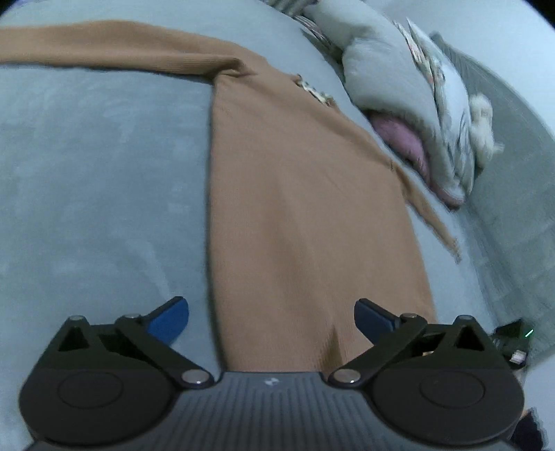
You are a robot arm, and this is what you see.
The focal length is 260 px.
In terms of distance to the camera, which is greater: the spot at (163, 242) or the spot at (437, 120)? The spot at (437, 120)
I'd like the distance from the camera to the spot at (137, 210). (in mm) Around 142 mm
Tell which is farther away: the spot at (249, 23) or the spot at (458, 67). The spot at (458, 67)
